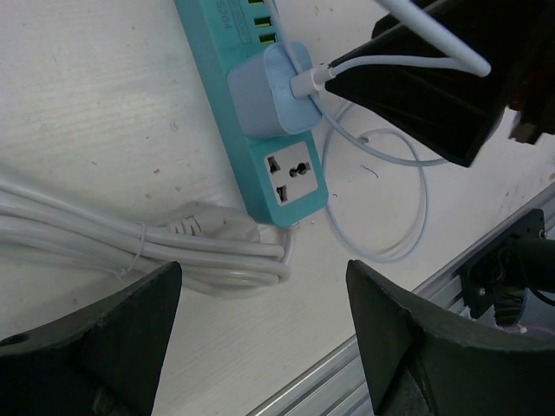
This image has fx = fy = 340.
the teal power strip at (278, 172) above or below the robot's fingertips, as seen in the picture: above
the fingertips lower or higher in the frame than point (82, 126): lower
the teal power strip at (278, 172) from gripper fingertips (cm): 7.8
